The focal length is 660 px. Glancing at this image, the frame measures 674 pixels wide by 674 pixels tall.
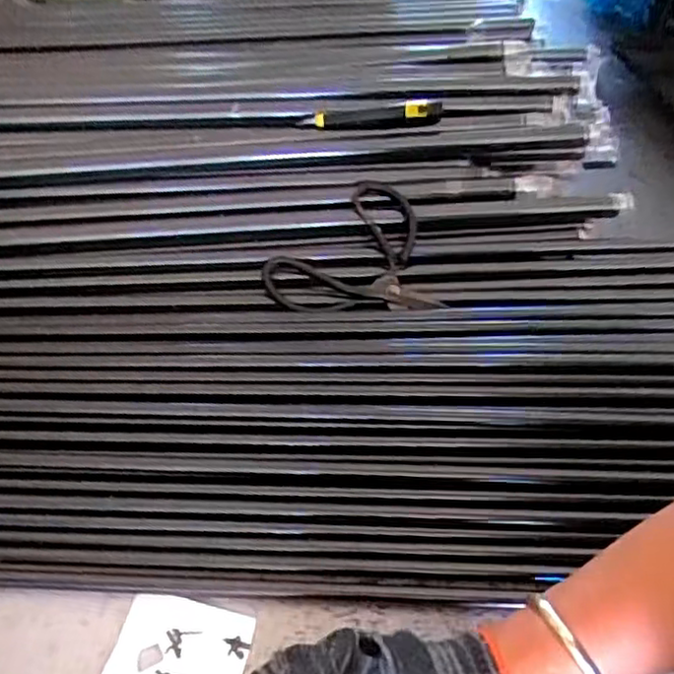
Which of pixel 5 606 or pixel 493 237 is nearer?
pixel 5 606

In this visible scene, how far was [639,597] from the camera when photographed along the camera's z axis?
0.353 meters

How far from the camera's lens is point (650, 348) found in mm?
533

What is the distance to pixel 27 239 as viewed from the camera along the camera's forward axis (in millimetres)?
635

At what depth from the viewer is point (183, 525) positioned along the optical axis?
1.516 ft

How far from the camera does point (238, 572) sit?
0.444 m

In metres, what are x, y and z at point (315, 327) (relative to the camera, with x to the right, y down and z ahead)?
(-0.018, -0.008, 0.564)

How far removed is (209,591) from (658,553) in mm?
273

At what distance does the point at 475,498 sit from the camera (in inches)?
18.50

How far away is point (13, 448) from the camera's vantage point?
48.7 cm

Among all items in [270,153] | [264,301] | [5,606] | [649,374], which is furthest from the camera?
[270,153]

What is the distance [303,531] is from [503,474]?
5.83 inches

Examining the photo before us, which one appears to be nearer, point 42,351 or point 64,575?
point 64,575

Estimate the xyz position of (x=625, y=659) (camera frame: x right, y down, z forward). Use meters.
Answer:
(0.153, 0.171, 0.351)

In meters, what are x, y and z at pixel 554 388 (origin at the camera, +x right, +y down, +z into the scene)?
(0.168, 0.040, 0.510)

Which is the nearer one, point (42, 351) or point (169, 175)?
point (42, 351)

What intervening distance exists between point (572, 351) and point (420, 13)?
644 mm

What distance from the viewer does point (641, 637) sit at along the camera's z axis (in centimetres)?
34.9

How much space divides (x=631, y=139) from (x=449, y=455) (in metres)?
2.326

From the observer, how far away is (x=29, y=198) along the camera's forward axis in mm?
668

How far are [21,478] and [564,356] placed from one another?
0.416 m

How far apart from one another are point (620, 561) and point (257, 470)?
9.50 inches

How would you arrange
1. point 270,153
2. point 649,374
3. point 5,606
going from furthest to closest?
point 270,153 → point 649,374 → point 5,606
